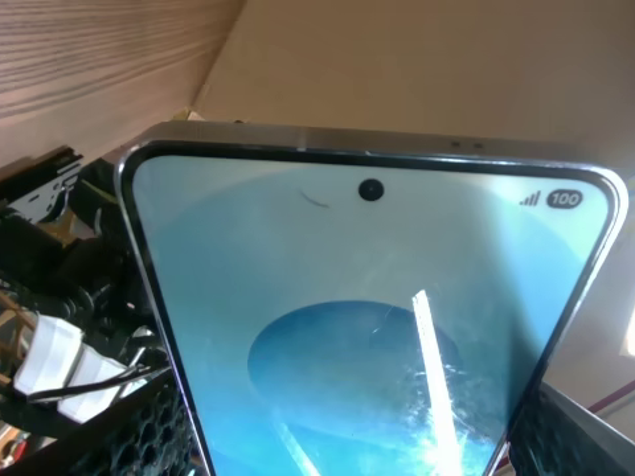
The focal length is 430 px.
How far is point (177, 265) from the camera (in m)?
0.07
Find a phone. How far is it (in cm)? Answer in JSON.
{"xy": [369, 262], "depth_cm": 6.6}
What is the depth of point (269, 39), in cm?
78.6
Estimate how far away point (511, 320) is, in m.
0.07
